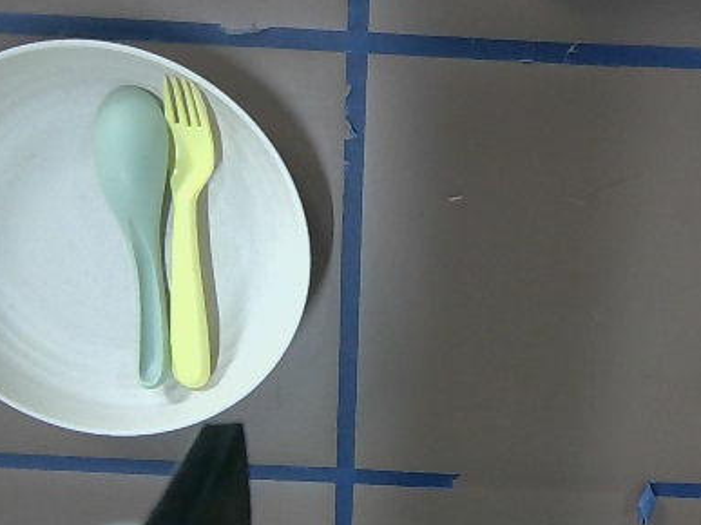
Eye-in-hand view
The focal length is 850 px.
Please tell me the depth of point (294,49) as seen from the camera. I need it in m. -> Around 0.402 m
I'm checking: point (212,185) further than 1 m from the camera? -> No
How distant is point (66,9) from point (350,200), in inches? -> Around 6.3 in
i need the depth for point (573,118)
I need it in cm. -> Around 39.8 cm
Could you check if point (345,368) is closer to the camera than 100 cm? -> Yes
